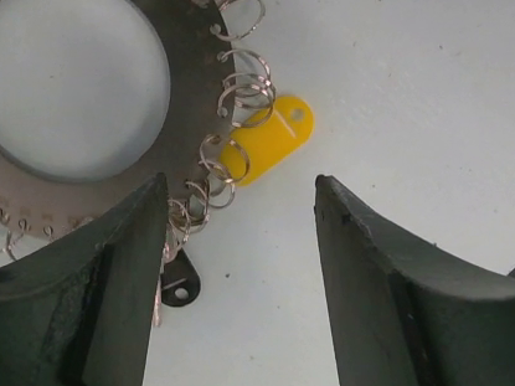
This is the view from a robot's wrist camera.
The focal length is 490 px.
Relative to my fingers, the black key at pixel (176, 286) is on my left.
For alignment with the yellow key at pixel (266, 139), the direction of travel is right.
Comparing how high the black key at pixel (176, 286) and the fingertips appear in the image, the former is lower.
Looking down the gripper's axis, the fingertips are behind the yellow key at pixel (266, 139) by 4.7 centimeters.
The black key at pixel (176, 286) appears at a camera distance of 22.2 centimeters.
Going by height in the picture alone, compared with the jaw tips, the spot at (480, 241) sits lower.
